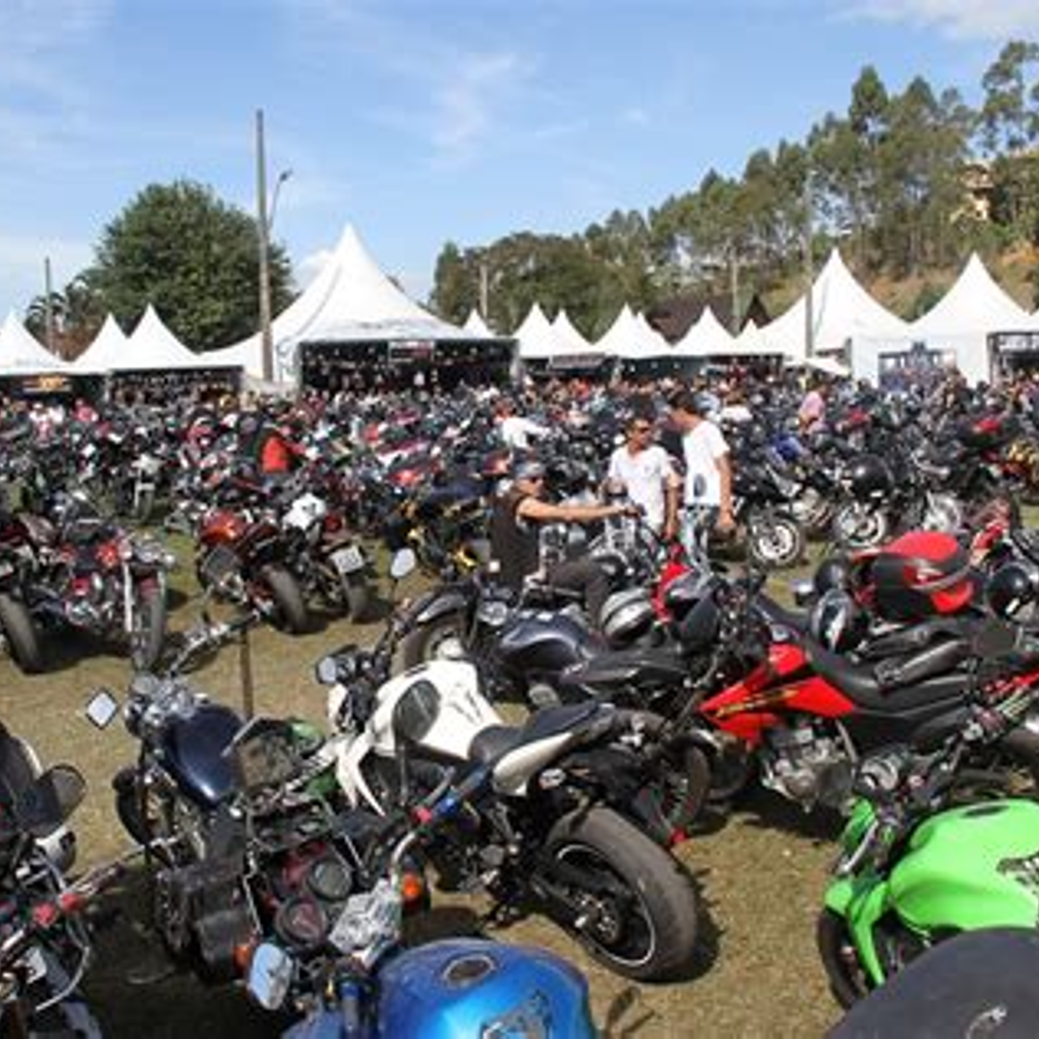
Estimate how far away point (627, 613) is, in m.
5.672
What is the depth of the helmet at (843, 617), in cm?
515.6
